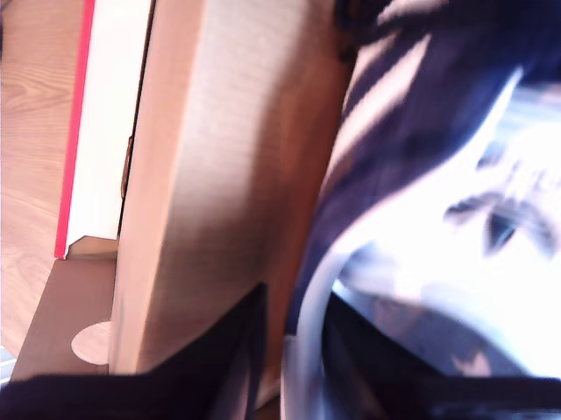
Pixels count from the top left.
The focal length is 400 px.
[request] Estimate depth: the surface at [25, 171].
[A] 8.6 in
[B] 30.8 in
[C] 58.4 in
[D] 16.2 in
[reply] D
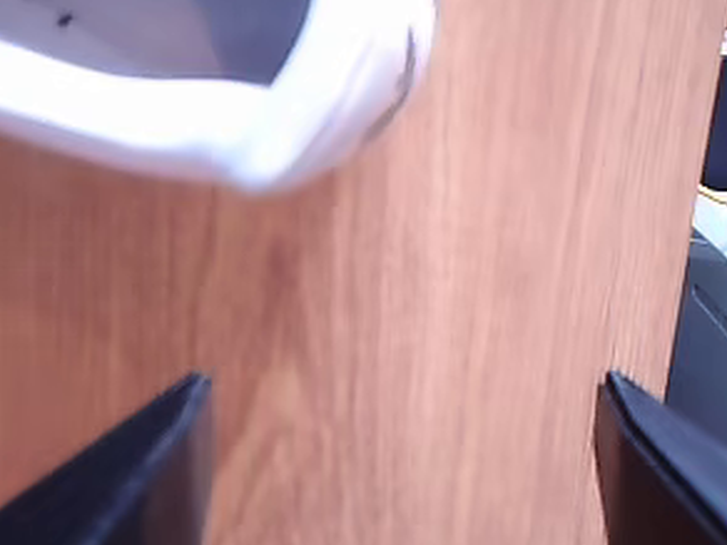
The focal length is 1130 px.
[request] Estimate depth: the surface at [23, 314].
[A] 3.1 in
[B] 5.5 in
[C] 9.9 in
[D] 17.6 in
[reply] C
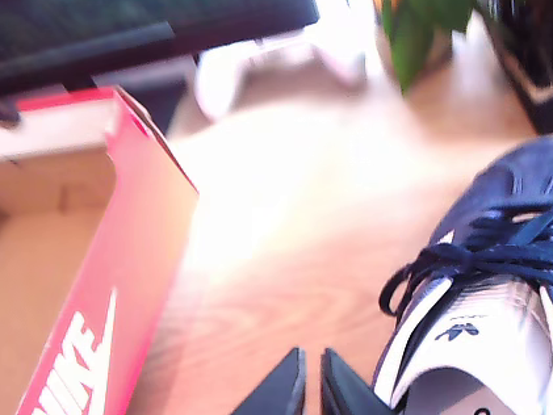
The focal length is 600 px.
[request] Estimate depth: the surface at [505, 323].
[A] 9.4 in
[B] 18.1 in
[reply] A
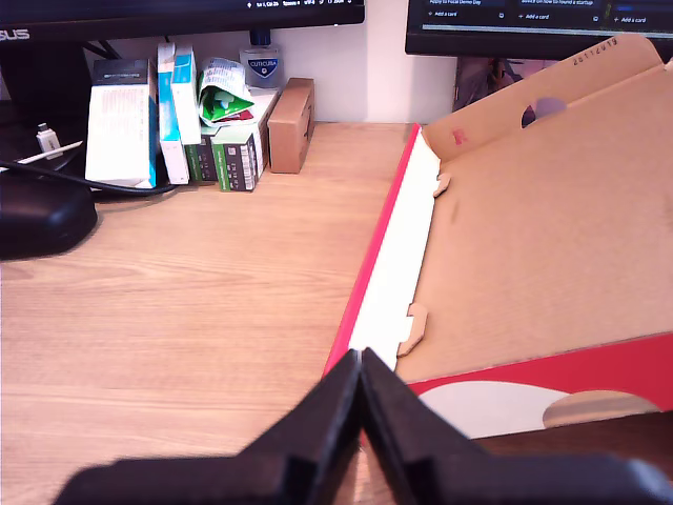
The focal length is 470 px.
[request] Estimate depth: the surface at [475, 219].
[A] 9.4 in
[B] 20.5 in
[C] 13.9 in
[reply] C
